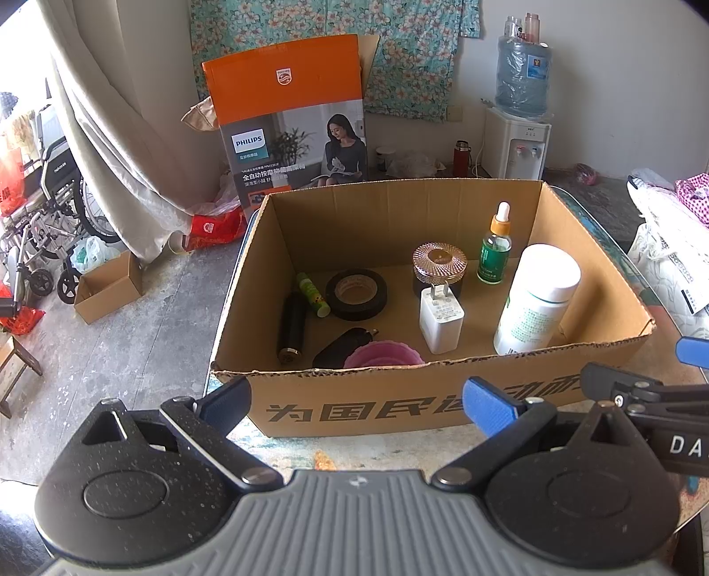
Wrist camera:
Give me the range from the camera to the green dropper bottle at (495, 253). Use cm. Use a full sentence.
The picture puts the green dropper bottle at (495, 253) at a depth of 34 centimetres.
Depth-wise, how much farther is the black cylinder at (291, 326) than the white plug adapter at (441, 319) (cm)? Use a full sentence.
The camera's distance to the black cylinder at (291, 326) is greater than its distance to the white plug adapter at (441, 319) by 5 centimetres.
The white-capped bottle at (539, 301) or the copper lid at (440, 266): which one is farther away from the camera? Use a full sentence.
Between the white-capped bottle at (539, 301) and the copper lid at (440, 266), the greater distance from the camera belongs to the copper lid.
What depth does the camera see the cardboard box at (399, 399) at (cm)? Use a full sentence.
The cardboard box at (399, 399) has a depth from the camera of 21 centimetres.
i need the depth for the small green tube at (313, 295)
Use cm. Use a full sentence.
From the look of it, the small green tube at (313, 295) is 37 centimetres from the camera.
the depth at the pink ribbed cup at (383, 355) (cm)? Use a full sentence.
Along the camera's viewing axis, the pink ribbed cup at (383, 355) is 30 centimetres out.
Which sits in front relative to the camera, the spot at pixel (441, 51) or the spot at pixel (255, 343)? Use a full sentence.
In the depth comparison of the spot at pixel (441, 51) and the spot at pixel (255, 343), the closer one is the spot at pixel (255, 343).
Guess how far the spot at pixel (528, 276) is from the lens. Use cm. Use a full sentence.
The estimated depth of the spot at pixel (528, 276) from the camera is 23 centimetres.
